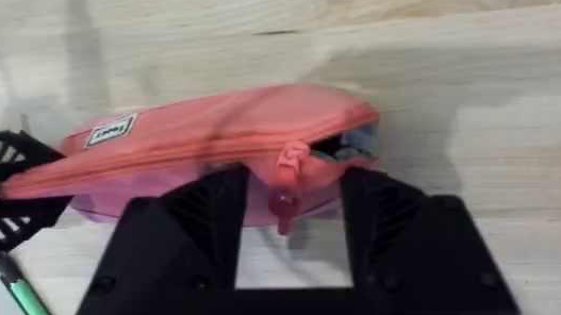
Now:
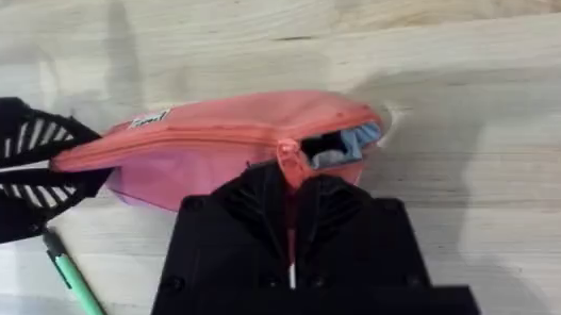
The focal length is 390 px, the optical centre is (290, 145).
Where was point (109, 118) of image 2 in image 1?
[66, 125]
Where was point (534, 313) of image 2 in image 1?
out of view
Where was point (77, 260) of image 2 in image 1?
[36, 285]
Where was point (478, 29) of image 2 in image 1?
[481, 21]
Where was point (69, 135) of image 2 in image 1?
[19, 155]
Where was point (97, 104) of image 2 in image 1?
[54, 109]
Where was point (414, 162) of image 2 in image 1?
[413, 169]
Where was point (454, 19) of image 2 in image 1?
[454, 11]
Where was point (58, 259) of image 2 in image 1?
[13, 285]
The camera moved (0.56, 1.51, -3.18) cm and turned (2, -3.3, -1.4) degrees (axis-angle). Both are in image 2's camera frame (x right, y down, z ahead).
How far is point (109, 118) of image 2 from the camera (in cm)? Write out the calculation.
Match in image 1: (66, 125)
Lens distortion: small
Without the rotation = (66, 125) rotated by (-2, 3.3, 1.4) degrees = (96, 134)
Parallax in y = 134 - 118 = 16 px
Pixels from centre = 134 - 145 = -11 px
Depth = (focal length * move down - pixels from centre * move ahead) / parallax = (390 * 1.51 - (-11) * (-3.18)) / 16 = (588.9 - 34.98) / 16 = 553.92 / 16 = 34.6 cm
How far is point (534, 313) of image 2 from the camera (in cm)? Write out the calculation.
Match in image 1: out of view, so can't triangulate
Depth ≈ 28.0 cm
